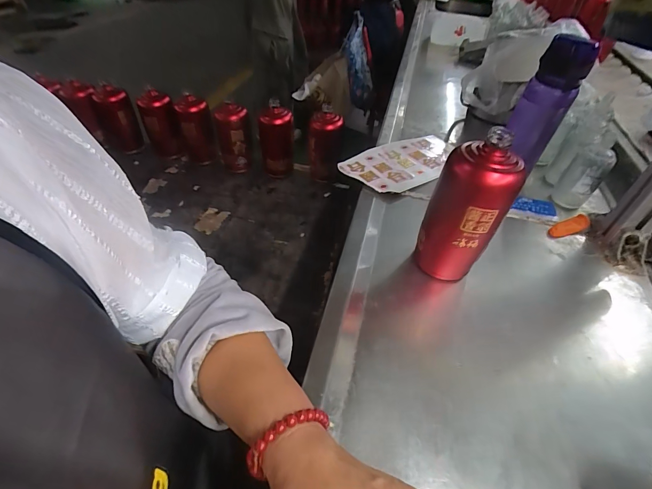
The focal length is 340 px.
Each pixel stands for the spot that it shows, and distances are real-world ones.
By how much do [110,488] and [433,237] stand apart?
0.365 metres

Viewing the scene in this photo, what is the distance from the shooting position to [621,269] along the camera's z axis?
19.19 inches

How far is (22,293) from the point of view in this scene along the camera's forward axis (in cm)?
16.7

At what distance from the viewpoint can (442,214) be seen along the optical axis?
39.9 cm

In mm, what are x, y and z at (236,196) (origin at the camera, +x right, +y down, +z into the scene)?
(-215, -116, 824)

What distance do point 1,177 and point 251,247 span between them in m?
0.545

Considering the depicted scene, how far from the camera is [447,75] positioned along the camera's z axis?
1156 millimetres

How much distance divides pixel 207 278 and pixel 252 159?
0.602 metres

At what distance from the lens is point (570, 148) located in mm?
611

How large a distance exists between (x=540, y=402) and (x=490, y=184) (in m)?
0.225

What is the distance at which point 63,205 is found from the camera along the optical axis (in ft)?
0.628

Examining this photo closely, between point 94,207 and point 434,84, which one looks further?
point 434,84

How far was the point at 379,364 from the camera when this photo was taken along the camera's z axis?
1.172 feet

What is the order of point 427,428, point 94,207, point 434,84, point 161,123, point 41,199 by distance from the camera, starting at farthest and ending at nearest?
point 434,84 > point 161,123 > point 427,428 > point 94,207 > point 41,199

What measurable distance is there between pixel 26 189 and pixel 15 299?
58 millimetres

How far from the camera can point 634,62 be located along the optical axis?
43.44 inches

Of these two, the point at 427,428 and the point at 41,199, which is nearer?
the point at 41,199

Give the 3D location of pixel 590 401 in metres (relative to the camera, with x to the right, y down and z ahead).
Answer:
(0.270, 0.160, 0.348)

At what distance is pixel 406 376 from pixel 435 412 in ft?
0.134

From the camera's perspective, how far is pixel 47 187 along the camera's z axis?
0.612 ft

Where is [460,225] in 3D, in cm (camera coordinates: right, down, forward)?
(14.9, -2.1, 37.7)

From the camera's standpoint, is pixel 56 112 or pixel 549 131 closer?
pixel 56 112

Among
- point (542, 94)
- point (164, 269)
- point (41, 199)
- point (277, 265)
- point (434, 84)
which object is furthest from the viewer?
point (434, 84)
